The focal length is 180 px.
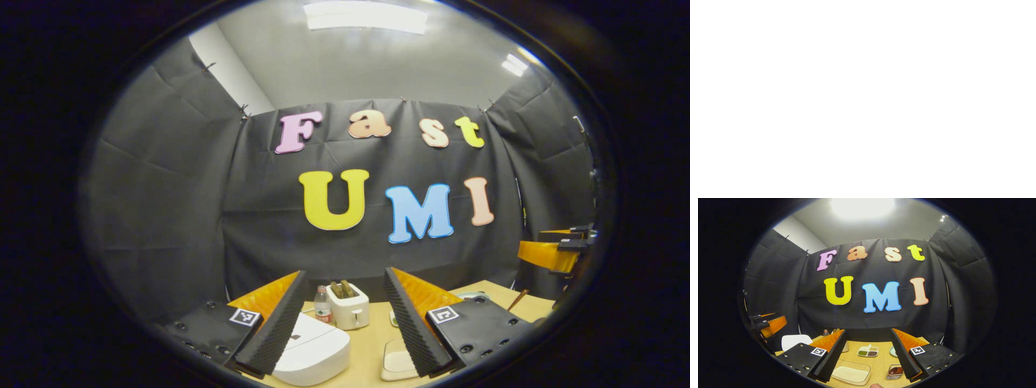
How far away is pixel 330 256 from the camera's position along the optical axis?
0.741 metres

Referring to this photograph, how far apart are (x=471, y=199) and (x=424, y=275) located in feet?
1.598

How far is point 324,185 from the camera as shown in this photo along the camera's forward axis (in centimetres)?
81.9

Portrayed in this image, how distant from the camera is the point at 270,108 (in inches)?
93.88

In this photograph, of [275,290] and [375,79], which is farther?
[375,79]

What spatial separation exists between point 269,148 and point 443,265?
1.194 meters

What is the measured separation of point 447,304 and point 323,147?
92.9cm

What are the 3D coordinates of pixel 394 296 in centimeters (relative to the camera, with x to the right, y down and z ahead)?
(3.7, 8.7, 10.4)

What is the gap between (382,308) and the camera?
0.518 metres

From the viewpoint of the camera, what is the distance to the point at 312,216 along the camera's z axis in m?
0.784

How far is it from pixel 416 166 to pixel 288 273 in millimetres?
872

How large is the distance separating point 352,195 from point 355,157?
23.1 centimetres

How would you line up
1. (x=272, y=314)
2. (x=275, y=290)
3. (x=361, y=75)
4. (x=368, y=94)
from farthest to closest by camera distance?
(x=368, y=94) > (x=361, y=75) > (x=275, y=290) > (x=272, y=314)

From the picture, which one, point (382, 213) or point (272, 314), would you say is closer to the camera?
point (272, 314)

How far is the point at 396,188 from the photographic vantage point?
30.60 inches

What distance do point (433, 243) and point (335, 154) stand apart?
2.301 ft

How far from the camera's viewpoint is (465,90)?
1.472 m

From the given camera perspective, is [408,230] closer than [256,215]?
Yes

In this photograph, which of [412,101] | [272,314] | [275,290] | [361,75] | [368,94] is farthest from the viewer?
[368,94]

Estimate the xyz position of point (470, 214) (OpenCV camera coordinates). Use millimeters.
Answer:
(629, 110, 699)

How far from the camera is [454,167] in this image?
2.535ft

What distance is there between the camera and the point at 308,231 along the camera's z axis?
780mm

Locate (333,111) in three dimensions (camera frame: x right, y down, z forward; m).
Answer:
(-0.075, -0.602, 0.978)
